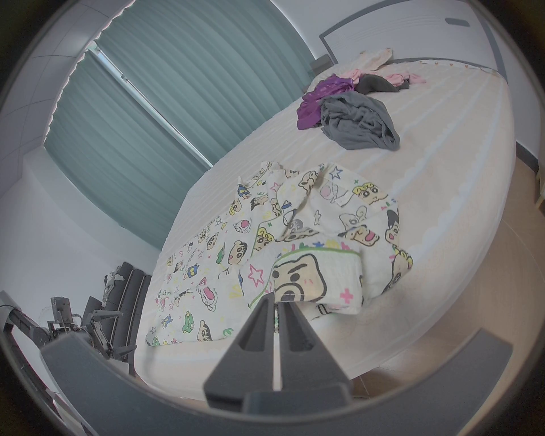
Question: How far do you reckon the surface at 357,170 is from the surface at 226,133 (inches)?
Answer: The distance is about 62.7 in.

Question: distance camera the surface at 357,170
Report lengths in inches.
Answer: Approximately 8.7 in.

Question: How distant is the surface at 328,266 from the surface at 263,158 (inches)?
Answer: I get 20.4 in.

